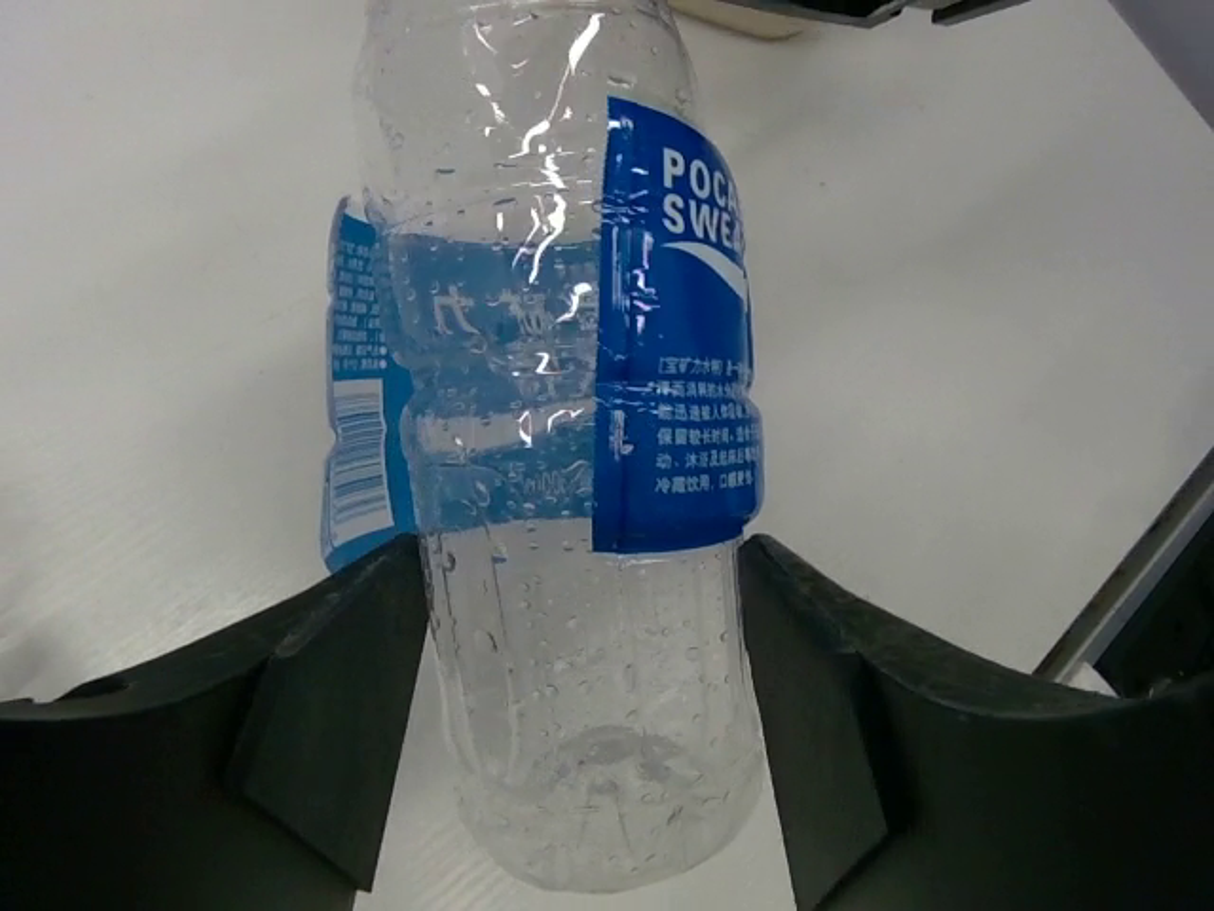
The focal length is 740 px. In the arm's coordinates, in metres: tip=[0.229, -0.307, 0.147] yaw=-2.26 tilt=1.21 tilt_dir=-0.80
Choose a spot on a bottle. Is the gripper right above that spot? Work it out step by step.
Bottle: pixel (554, 213)
Spot straight below the gripper: (583, 547)
Offset right in the picture: about -0.013 m
Offset up in the picture: about 0.052 m
Picture right, in the arm's axes = (cos(yaw), sin(yaw)) = (cos(-2.26), sin(-2.26)) = (-0.636, -0.772)
Picture up, in the arm's axes = (-sin(yaw), cos(yaw)) = (0.772, -0.636)
Move = offset right * picture right + offset up * picture up = -0.013 * (-0.636, -0.772) + 0.052 * (0.772, -0.636) = (0.048, -0.023) m
Goal = tip + move = (0.229, -0.307) + (0.048, -0.023) = (0.277, -0.330) m
Length of the move = sqrt(0.048^2 + (-0.023)^2) = 0.053 m
Lined up (within 0.02 m)? 0.053 >= 0.02, so no
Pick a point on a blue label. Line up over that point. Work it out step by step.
Blue label: pixel (676, 418)
Spot straight below the gripper: (583, 547)
Offset right in the picture: about 0.009 m
Offset up in the picture: about 0.018 m
Picture right, in the arm's axes = (cos(yaw), sin(yaw)) = (cos(-2.26), sin(-2.26)) = (-0.636, -0.772)
Picture up, in the arm's axes = (-sin(yaw), cos(yaw)) = (0.772, -0.636)
Move = offset right * picture right + offset up * picture up = 0.009 * (-0.636, -0.772) + 0.018 * (0.772, -0.636) = (0.008, -0.018) m
Goal = tip + move = (0.229, -0.307) + (0.008, -0.018) = (0.237, -0.325) m
Length of the move = sqrt(0.008^2 + (-0.018)^2) = 0.01970 m
Lined up before the move (within 0.02 m)? 0.01970 < 0.02, so yes
